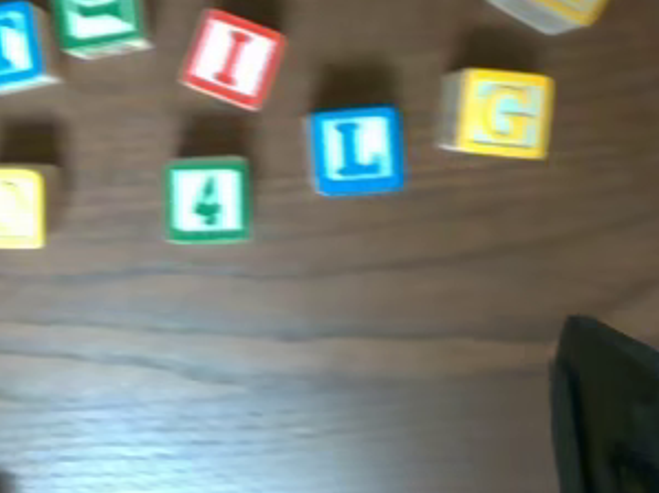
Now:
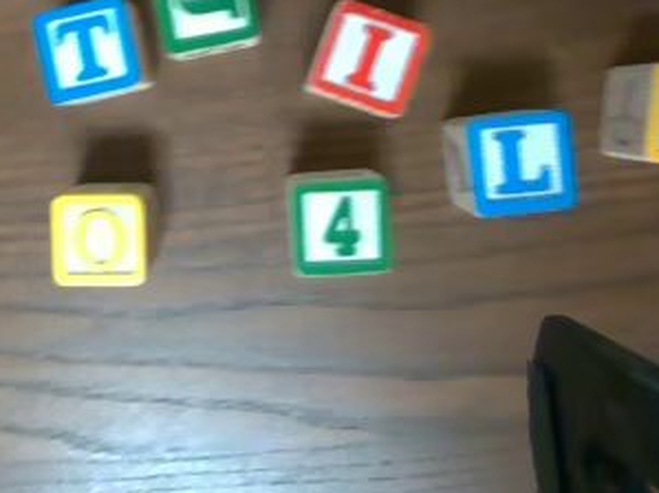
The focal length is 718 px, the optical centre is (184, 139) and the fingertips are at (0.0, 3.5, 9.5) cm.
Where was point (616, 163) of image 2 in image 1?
[448, 155]
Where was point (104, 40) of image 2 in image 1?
[12, 38]
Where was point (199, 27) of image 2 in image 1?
[92, 29]
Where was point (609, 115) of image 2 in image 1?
[442, 113]
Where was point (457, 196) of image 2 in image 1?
[312, 180]
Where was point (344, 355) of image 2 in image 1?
[219, 317]
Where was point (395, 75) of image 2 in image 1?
[254, 74]
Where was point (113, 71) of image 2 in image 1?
[20, 65]
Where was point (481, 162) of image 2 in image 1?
[323, 149]
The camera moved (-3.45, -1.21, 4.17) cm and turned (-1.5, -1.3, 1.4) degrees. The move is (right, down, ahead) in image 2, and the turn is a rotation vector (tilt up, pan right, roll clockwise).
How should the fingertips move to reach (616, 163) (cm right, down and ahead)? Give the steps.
Match in image 1: (448, 155)
Lens distortion: small
Corrected for the turn = (448, 155) rotated by (1.5, 1.3, -1.4) degrees = (467, 130)
Parallax in x = 467 - 616 = -149 px
Pixels from centre = 467 - 184 = 283 px
Depth = (focal length × move right - pixels from centre × move ahead) / parallax = (718 × (-3.45) - 283 × 4.17) / (-149) = (-2477.1 - 1180.11) / (-149) = -3657.21 / (-149) = 24.5 cm
Right of the camera = (x - centre x) × depth / focal length = (616 - 184) × 24.5 / 718 = 14.7 cm
Down from the camera = (y - centre y) × depth / focal length = (163 - 139) × 24.5 / 718 = 0.8 cm
From the fingertips = (right, down, depth) - fingertips = (14.7, 0.8, 24.5) - (0.0, 3.5, 9.5) = (14.7, -2.7, 15.0) cm
If I closed now, would that point be between the fingertips? no
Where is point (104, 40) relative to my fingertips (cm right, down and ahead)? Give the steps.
Match in image 1: (12, 38)
Lens distortion: small
Corrected for the turn = (12, 38) rotated by (1.5, 1.3, -1.4) degrees = (26, 23)
Parallax in x = 26 - 104 = -78 px
Pixels from centre = 26 - 184 = -158 px
Depth = (focal length × move right - pixels from centre × move ahead) / parallax = (718 × (-3.45) - (-158) × 4.17) / (-78) = (-2477.1 - (-658.86)) / (-78) = -1818.24 / (-78) = 23.3 cm
Right of the camera = (x - centre x) × depth / focal length = (104 - 184) × 23.3 / 718 = -2.6 cm
Down from the camera = (y - centre y) × depth / focal length = (40 - 139) × 23.3 / 718 = -3.2 cm
From the fingertips = (right, down, depth) - fingertips = (-2.6, -3.2, 23.3) - (0.0, 3.5, 9.5) = (-2.6, -6.7, 13.8) cm
If I closed now, would that point be between the fingertips? no
